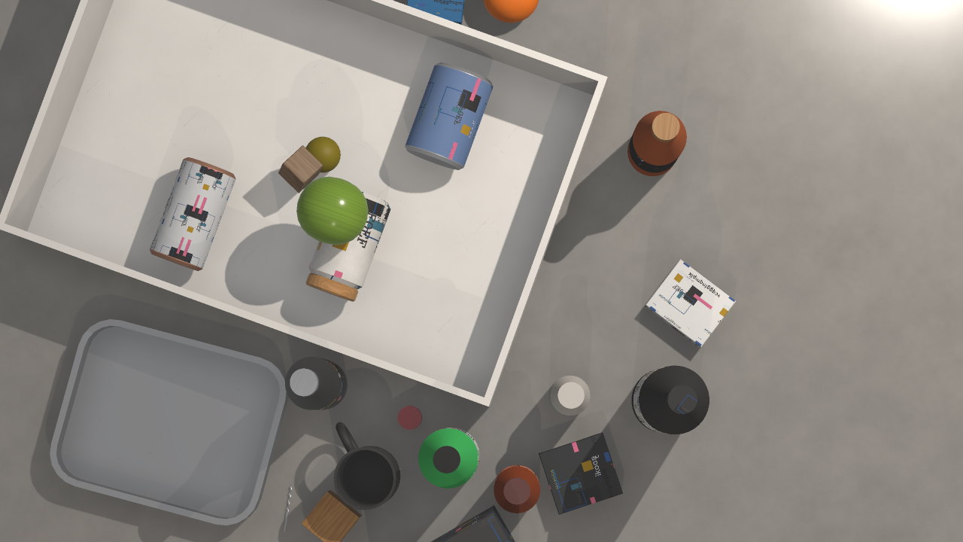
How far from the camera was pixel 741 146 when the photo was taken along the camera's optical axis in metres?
2.61

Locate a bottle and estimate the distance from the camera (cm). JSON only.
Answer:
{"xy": [316, 384], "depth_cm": 236.7}

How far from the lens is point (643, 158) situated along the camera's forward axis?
2478 millimetres

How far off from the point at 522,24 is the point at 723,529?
2.125 feet

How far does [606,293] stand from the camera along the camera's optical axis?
8.529ft

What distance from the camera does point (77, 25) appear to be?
2.51 meters

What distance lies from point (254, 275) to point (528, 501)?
43.1cm

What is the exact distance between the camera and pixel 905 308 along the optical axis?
2.59 m

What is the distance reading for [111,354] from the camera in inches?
102.40

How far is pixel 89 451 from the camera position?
259.4 centimetres

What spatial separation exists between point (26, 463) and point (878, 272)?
103.9 centimetres

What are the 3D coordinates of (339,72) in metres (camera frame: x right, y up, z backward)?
(-0.170, 0.238, -2.618)

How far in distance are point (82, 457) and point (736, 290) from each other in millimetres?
803

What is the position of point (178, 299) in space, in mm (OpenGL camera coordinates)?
(-362, -34, -2607)

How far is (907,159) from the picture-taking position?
2.60m
